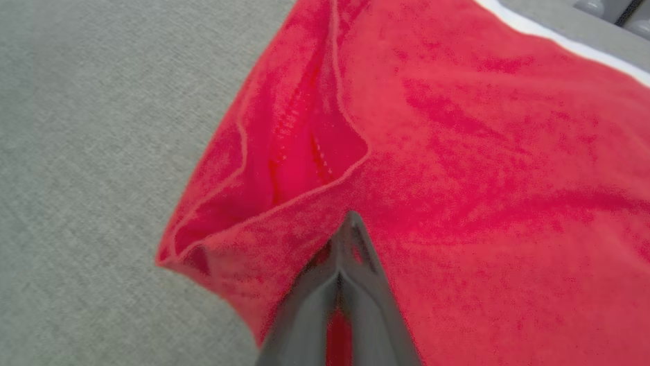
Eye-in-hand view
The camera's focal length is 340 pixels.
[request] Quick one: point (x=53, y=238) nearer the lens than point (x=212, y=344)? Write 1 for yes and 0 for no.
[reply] 0
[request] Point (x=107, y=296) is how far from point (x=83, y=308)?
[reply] 0.4 inches
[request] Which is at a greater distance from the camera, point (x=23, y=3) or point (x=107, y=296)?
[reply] point (x=23, y=3)
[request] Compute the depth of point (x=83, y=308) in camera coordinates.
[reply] 4.8 inches
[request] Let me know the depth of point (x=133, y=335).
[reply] 4.6 inches
